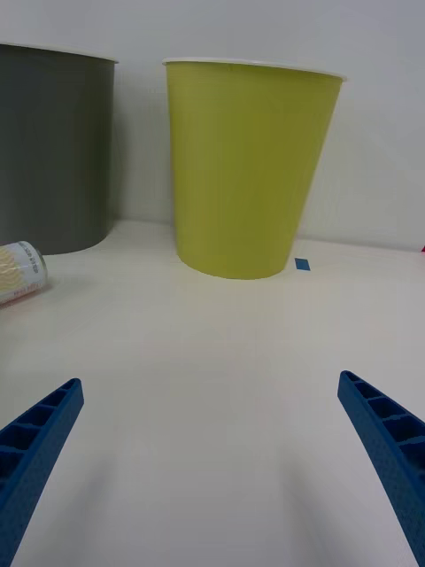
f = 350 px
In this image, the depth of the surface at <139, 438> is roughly 23cm.
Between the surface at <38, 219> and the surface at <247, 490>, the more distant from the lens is the surface at <38, 219>.
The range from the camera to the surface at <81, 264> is 43cm.
